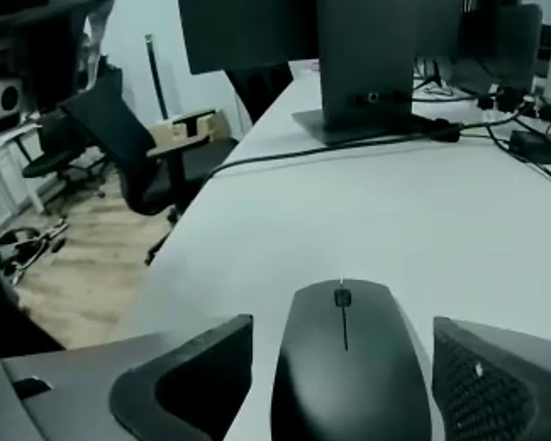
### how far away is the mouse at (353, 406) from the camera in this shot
The camera is 0.081 meters from the mouse at (353, 406).

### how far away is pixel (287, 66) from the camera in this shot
The camera is 1.169 meters from pixel (287, 66).

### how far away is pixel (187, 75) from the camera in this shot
The camera is 2.432 meters from pixel (187, 75).

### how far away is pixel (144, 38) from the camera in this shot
The camera is 2.225 meters from pixel (144, 38).

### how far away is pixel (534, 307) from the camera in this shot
The camera is 0.105 meters from pixel (534, 307).

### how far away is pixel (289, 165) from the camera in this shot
The camera is 0.312 meters from pixel (289, 165).

